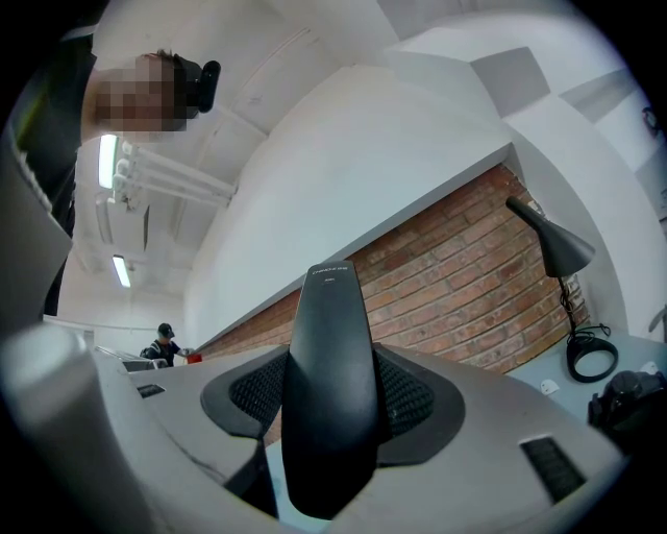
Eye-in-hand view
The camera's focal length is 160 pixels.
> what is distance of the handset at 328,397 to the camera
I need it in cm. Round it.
Approximately 8 centimeters
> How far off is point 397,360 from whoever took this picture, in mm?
Approximately 81 millimeters
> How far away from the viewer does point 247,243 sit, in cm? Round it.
Approximately 110 centimeters
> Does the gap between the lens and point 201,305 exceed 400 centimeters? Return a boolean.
False
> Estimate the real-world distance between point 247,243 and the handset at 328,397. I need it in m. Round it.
Approximately 1.23 meters
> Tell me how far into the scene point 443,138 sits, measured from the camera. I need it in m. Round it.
Approximately 0.41 meters
